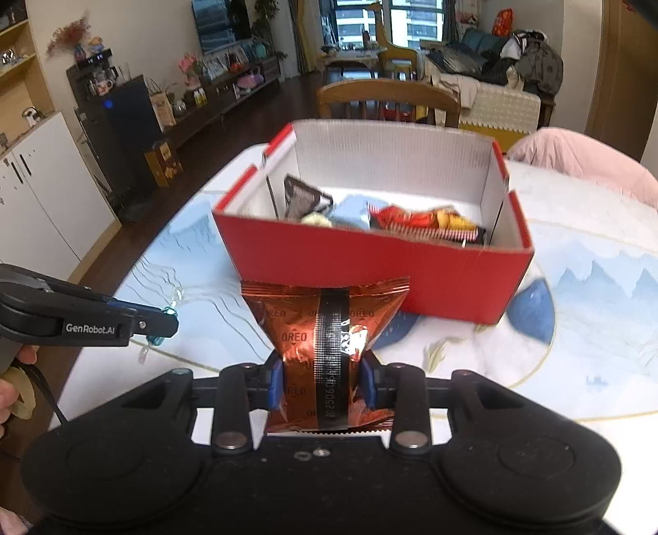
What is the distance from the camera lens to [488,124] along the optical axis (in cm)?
152.2

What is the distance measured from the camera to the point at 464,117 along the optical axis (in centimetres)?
155.0

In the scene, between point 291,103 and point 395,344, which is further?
point 291,103

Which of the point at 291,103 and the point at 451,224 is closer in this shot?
the point at 451,224

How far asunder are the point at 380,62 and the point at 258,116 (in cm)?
178.7

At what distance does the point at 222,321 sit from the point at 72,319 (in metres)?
0.211

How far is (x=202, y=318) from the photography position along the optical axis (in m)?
0.325

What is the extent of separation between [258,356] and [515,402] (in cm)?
25.2

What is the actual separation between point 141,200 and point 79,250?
2.186ft

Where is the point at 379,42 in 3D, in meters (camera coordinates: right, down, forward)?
(0.796, -3.354, 3.306)

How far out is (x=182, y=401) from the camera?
0.073m

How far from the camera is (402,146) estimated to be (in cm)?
37.2

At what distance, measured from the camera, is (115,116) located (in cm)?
152.6

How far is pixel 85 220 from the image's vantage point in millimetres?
1521

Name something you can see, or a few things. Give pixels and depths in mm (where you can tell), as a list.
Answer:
- light blue pack (350,212): 375 mm
- red box (370,263): 252 mm
- red-and-yellow pack (424,220): 295 mm
- wooden chair (387,96): 819 mm
- pink cloth (584,160)
- dark brown pack (302,199): 360 mm

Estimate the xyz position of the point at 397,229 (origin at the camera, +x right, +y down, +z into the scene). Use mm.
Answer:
(78, -53, 310)

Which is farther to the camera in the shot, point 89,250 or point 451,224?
point 89,250

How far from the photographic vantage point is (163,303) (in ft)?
1.132
